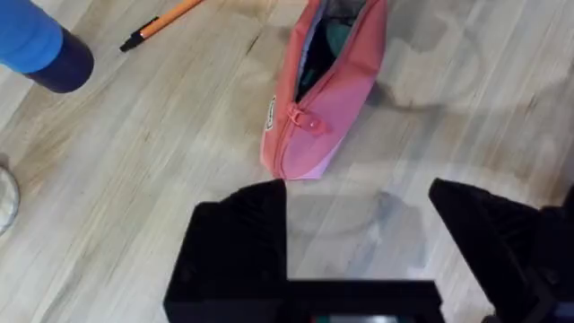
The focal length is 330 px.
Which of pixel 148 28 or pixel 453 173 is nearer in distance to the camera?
pixel 453 173

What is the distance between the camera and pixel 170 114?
40.9 centimetres

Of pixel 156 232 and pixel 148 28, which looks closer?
pixel 156 232

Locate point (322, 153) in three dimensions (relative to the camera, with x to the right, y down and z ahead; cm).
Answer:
(4.1, -1.2, 35.0)

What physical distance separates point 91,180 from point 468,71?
481 mm

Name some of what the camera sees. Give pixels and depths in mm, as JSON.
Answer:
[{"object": "bag", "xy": [332, 103], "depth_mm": 322}, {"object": "orange pen", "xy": [169, 18], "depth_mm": 426}]

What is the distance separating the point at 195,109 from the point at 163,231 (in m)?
0.15

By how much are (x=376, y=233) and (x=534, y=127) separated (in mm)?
225

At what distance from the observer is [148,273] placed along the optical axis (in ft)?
1.23

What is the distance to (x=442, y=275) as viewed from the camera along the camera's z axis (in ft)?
1.18

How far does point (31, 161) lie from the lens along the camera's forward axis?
407 millimetres

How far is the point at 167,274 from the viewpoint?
37.3 cm

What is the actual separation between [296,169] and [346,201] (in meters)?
0.08

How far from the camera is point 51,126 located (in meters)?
0.41

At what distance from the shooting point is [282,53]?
0.42 m

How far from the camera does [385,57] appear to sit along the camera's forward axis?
16.08 inches

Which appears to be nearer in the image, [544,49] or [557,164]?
[557,164]

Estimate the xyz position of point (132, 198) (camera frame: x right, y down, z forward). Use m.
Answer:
(-0.182, 0.041, 0.392)
